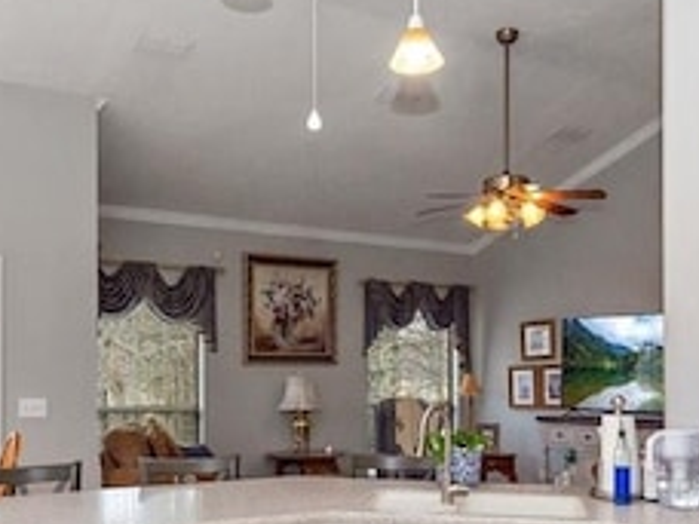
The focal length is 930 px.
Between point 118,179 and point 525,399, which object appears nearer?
point 118,179

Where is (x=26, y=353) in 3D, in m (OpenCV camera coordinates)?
(-1.98, 0.58, 5.63)

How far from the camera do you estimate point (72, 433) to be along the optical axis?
5.71m

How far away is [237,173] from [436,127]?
1.60 m

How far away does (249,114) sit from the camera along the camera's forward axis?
6640 mm

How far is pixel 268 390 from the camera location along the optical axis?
27.5 ft

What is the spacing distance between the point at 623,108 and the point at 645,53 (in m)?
1.12

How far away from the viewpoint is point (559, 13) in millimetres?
5645

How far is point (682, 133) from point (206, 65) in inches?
135

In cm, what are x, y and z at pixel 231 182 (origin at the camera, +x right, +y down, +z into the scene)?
(-95, -61, 757)

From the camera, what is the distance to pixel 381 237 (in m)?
9.05

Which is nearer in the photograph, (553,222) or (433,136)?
(433,136)

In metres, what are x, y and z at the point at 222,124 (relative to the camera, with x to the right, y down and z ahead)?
(-0.90, -0.95, 6.70)

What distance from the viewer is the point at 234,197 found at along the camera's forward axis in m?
7.85

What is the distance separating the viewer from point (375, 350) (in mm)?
9074

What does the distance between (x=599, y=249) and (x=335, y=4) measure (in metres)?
3.98

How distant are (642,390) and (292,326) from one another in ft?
10.4

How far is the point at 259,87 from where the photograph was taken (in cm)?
632

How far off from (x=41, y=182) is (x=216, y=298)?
8.53ft

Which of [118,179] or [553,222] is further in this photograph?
[553,222]

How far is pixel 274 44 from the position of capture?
5.89m
